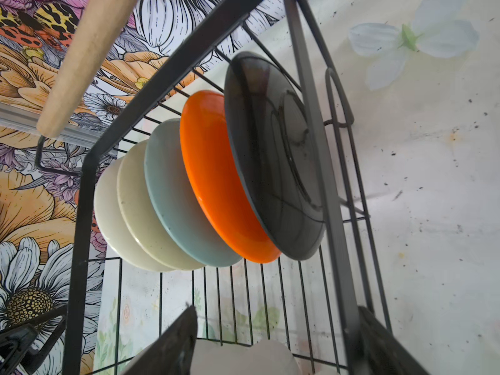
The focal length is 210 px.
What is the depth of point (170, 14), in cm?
31.2
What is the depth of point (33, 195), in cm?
55.7
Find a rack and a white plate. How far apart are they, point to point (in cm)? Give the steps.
Rack: at (229, 14), depth ≈ 13.6 cm
White plate: at (121, 241), depth ≈ 20.1 cm
Offset in the image plane ≈ 19.0 cm
Depth offset = 20.1 − 13.6 = 6.5 cm
Distance = √(offset in the image plane² + depth offset²) = √(19.0² + 6.5²) = 20.1 cm
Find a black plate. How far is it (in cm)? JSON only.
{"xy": [268, 134], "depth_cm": 12.8}
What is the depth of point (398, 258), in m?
0.19
